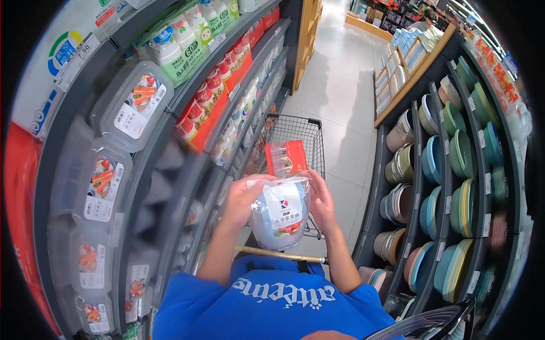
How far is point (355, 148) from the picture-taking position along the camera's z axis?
5.948 feet

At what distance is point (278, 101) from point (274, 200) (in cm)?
162.7

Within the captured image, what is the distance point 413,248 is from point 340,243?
986 mm

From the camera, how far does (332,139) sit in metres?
1.87

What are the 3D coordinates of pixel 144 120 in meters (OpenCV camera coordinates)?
(-0.311, -0.139, 0.332)

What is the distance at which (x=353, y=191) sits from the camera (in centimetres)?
172.9

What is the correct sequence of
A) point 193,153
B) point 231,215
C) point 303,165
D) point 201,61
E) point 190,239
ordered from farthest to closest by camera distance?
1. point 303,165
2. point 190,239
3. point 193,153
4. point 201,61
5. point 231,215

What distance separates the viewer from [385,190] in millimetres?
1541

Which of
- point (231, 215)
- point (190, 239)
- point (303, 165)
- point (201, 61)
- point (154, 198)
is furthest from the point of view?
point (303, 165)

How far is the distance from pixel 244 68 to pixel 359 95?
205.6 cm

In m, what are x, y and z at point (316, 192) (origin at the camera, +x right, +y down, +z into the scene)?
(0.118, 0.041, 0.445)

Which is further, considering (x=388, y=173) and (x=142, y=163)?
(x=388, y=173)

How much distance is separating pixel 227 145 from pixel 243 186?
2.015ft

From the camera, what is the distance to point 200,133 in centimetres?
61.9

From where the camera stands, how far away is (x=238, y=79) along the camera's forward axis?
0.73 metres

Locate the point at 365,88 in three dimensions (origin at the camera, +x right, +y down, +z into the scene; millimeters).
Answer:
(1416, -1321, 2112)

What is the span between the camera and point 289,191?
37.4cm

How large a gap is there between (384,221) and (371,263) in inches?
17.78

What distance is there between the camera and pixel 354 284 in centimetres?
37.1

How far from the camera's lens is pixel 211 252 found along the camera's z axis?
0.37m

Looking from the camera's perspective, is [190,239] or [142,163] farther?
[190,239]

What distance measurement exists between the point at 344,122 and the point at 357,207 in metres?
0.99
